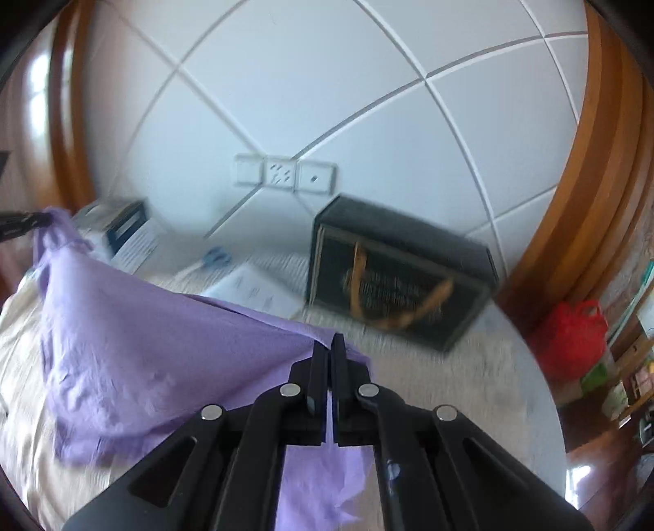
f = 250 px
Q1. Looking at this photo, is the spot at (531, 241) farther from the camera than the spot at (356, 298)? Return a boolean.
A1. true

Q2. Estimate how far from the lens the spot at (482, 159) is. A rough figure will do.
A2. 19 inches

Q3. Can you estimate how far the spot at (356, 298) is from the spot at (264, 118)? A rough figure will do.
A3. 19 inches

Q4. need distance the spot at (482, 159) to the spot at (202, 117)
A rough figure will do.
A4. 29 inches

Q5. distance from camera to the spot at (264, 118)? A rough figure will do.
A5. 21 inches

